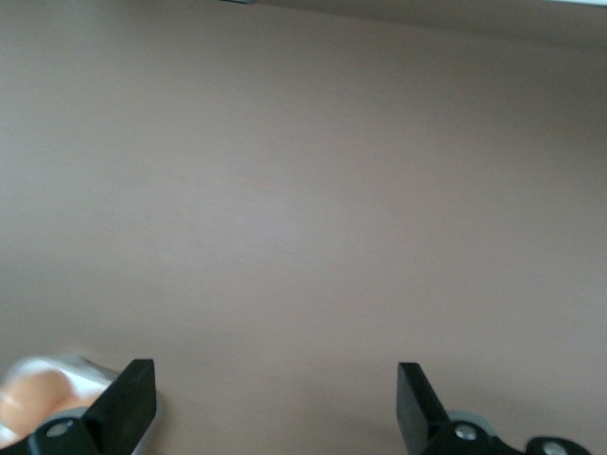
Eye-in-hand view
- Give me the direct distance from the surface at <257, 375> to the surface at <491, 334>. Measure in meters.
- 0.169 meters
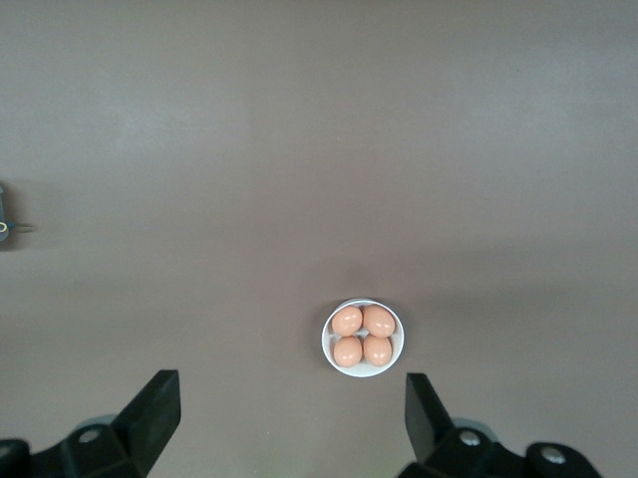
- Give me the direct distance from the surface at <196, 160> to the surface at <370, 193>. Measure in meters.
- 0.252 meters
